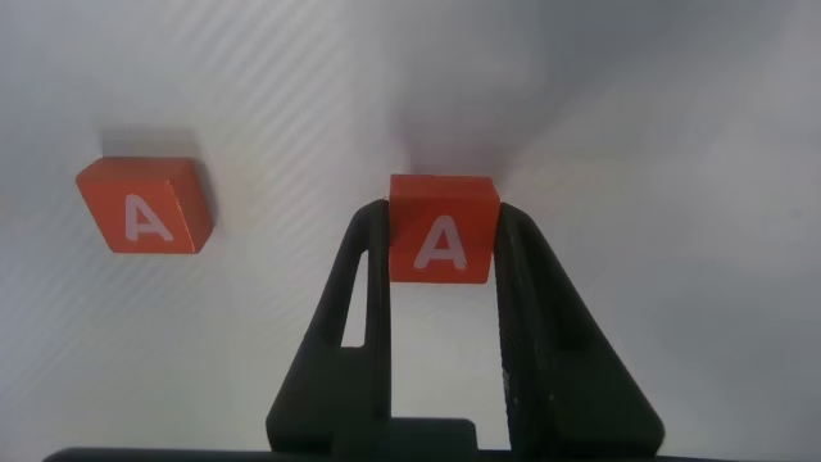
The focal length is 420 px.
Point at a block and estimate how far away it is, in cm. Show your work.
Location: (443, 205)
Endpoints: (442, 283), (445, 176)
Size in the image = sqrt((445 - 442)^2 + (283 - 176)^2) = 107 px
Physical size ≈ 3.2 cm
Depth = focal length * physical size / size in the image = 420 * 3.2 / 107 = 12.6 cm
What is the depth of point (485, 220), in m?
0.116
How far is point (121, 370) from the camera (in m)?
0.198
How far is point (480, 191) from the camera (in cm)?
11.7
